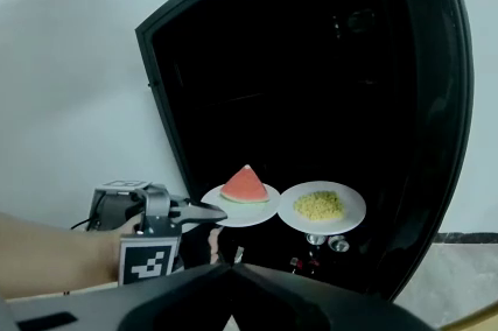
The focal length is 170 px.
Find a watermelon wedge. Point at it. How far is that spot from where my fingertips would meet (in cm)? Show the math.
Where the fingertips would meet: pixel (226, 262), depth: about 10.7 cm
Watermelon wedge: pixel (243, 188), depth: about 32.2 cm
Ahead = object depth - fingertip depth = 32.2 - 10.7 = 21.5 cm
Right of the fingertips: about 1.8 cm
Down from the fingertips: about -3.8 cm
Distance = sqrt(ahead^2 + right^2 + down^2) = sqrt(21.5^2 + 1.8^2 + (-3.8)^2) = 21.9 cm
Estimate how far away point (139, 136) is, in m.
0.386
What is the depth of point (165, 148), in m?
0.449
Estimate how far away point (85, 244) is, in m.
0.142
